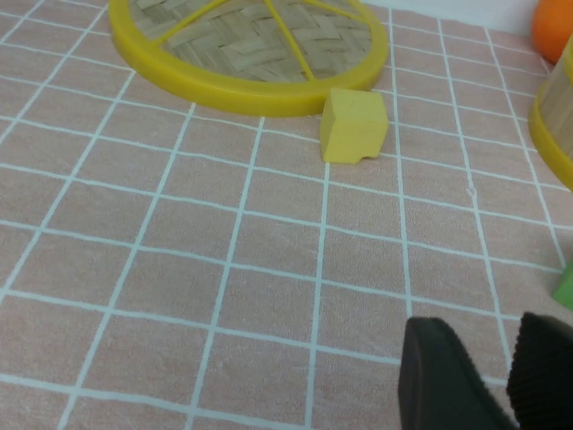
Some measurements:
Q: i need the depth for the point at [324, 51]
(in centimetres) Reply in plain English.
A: It's about 40.2cm away.
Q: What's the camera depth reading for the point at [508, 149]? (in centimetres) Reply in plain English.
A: Roughly 39.5cm from the viewpoint.
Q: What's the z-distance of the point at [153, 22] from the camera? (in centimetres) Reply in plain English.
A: 38.8cm or so.
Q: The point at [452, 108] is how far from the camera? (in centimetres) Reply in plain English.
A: 42.2cm, roughly.
